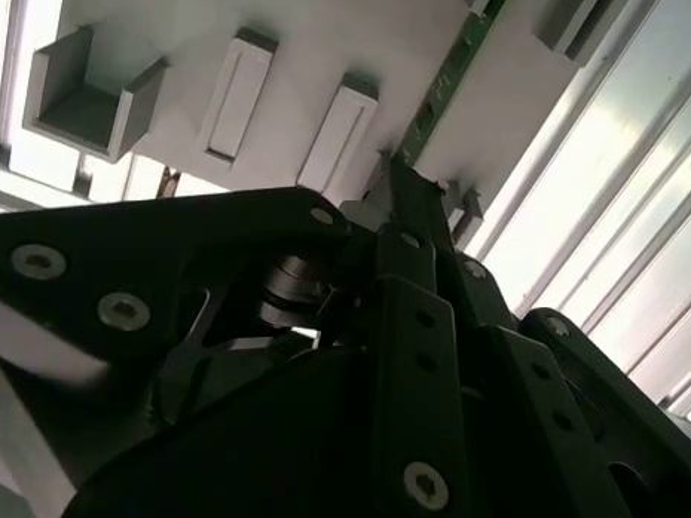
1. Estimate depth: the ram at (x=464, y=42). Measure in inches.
9.1 inches
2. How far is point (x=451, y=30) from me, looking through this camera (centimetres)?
23.7 centimetres
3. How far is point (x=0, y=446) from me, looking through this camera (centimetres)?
7.8 centimetres
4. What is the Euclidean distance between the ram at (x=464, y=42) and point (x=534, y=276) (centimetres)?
13.7 centimetres
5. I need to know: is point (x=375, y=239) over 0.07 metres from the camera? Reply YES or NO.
YES
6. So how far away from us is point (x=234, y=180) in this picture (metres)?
0.280 metres
